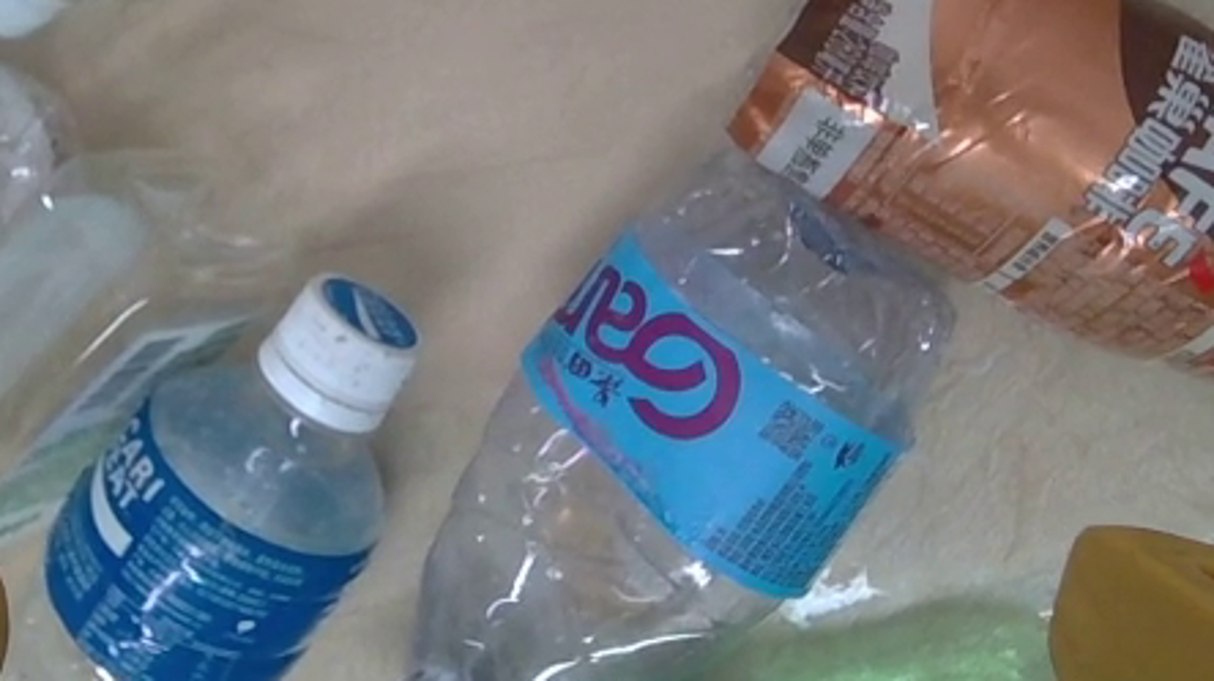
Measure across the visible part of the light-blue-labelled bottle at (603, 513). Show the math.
True span ≈ 6.4 cm
Opposite edges: (485, 433), (759, 619)
Span in the image = √((759 − 485)² + (619 − 433)²) = 331 px
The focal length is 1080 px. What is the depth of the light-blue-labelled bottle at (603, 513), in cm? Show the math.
Depth = focal length × true span ÷ span in the image = 1080 × 6.4 ÷ 331 = 20.9 cm
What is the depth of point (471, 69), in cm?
26.3
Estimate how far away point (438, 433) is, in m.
0.268
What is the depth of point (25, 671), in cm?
23.6
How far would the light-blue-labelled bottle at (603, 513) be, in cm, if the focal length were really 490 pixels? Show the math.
Depth = focal length × true span ÷ span in the image = 490 × 6.4 ÷ 331 = 9.5 cm
